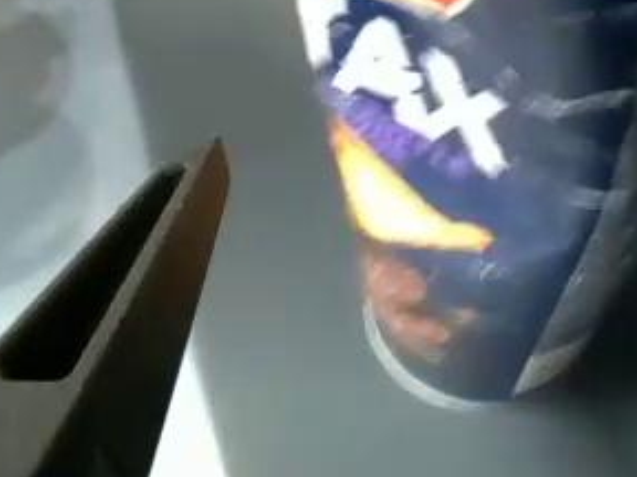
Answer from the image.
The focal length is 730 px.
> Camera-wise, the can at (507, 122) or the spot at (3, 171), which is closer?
The can at (507, 122) is closer to the camera.
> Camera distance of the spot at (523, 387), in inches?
The spot at (523, 387) sits about 7.5 inches away.
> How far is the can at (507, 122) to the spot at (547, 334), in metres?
Roughly 0.074 metres in a straight line.
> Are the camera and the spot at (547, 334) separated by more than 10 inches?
No.
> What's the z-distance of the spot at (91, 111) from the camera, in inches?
Close to 10.8 inches.
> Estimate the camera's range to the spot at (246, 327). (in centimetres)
About 22.9 centimetres from the camera.
